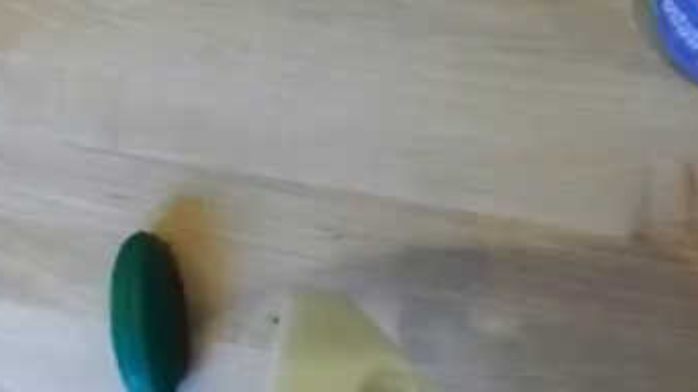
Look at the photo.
Query: How far does the vegetable seen at (147, 321) sit from the spot at pixel (407, 5)?
Result: 231 millimeters
Query: Depth reading at the vegetable seen at (147, 321)?
Result: 383 millimeters
Query: the spot at pixel (109, 278) further than 1000 millimeters from cam
Reply YES or NO.
Result: NO
